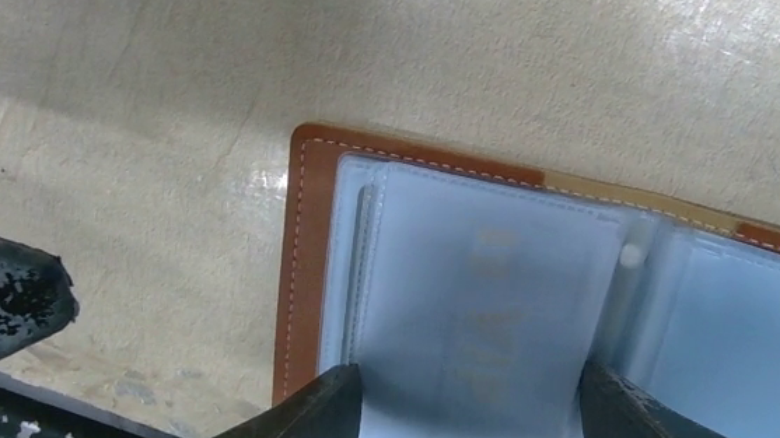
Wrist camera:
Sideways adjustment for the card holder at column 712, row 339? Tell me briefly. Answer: It's 53 millimeters right.
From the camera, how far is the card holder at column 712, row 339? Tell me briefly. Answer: It's roughly 132 millimeters from the lens.
